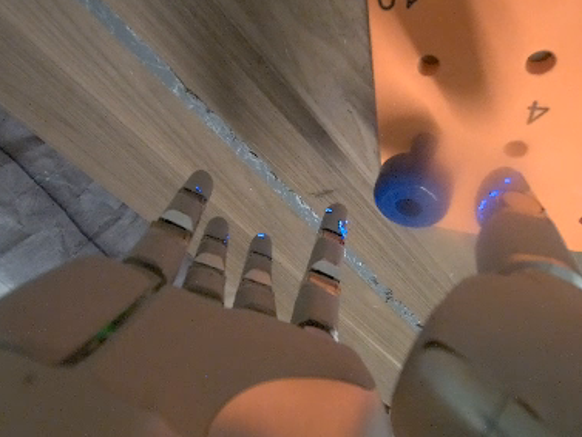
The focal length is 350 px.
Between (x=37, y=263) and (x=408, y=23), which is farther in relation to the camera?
(x=37, y=263)

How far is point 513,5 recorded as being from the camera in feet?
0.390

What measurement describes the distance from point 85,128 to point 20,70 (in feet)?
0.203

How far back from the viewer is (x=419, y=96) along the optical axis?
0.519ft

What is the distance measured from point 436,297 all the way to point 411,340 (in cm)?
11.2

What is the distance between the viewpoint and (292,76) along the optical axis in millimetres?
189

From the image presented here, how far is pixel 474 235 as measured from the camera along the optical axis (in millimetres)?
222

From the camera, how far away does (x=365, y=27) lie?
154 millimetres

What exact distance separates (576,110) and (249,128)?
0.171 m

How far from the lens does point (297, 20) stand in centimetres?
16.4

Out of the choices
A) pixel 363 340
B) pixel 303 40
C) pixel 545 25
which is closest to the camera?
pixel 545 25

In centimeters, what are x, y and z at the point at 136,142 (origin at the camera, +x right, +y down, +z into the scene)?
(-13.9, -6.3, 31.2)

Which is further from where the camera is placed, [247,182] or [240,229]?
[240,229]

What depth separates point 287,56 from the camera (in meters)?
0.181

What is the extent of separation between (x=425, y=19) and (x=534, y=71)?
0.148 ft

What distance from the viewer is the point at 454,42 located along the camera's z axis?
0.444 ft

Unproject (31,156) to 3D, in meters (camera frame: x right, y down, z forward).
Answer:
(-0.291, -0.064, 0.387)

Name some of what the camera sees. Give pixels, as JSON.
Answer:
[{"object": "blue peg", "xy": [409, 193]}]
